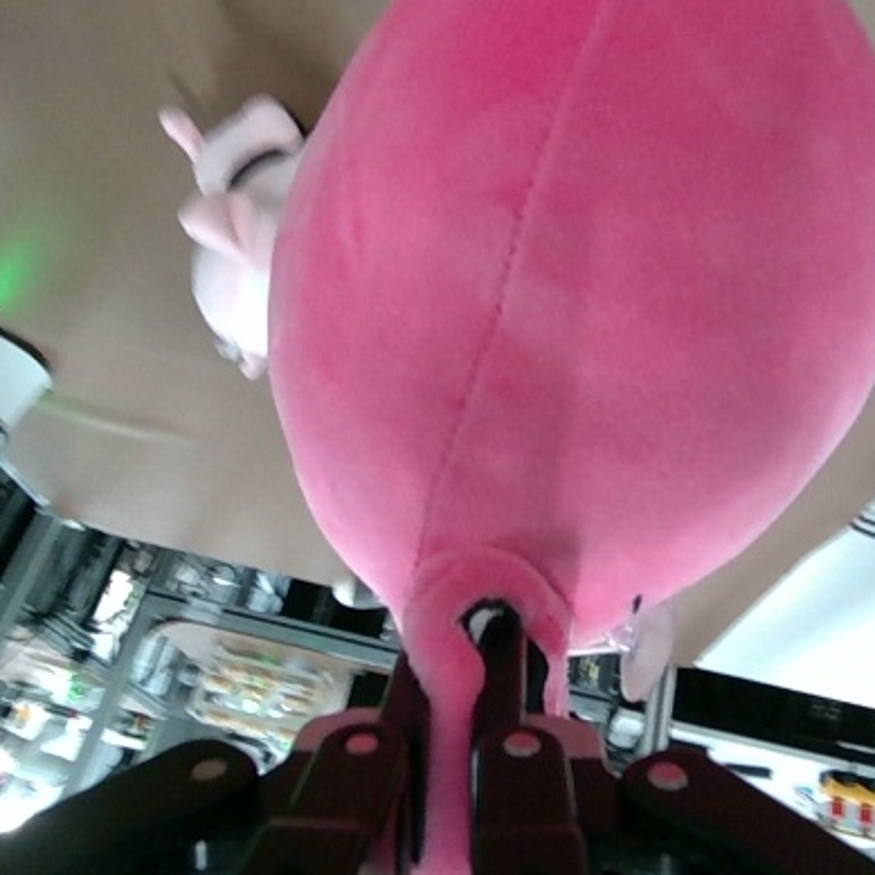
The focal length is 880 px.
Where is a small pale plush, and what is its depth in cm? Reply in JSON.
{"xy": [248, 158], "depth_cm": 58.7}
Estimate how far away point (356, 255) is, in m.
0.174
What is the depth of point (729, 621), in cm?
134.8
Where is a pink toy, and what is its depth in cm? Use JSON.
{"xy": [583, 293], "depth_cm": 16.1}
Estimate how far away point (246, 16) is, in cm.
54.1
